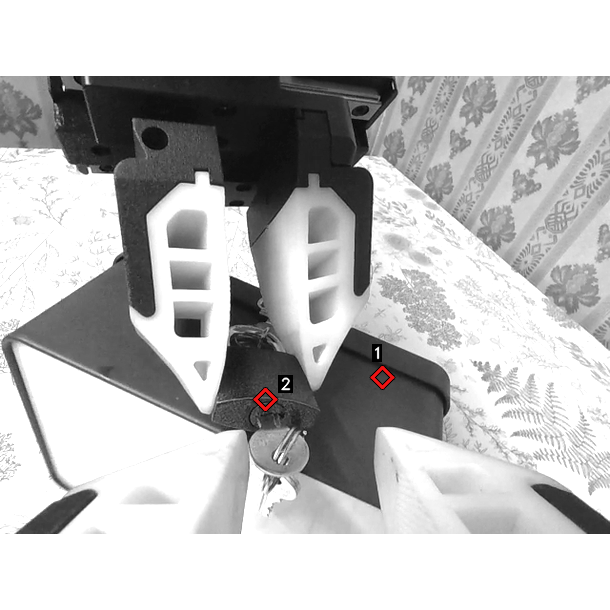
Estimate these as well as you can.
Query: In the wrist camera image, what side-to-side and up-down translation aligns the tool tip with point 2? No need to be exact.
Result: You'd go 13 mm left and 3 mm up.
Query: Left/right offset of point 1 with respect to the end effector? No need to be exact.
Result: I'd say 30 mm right.
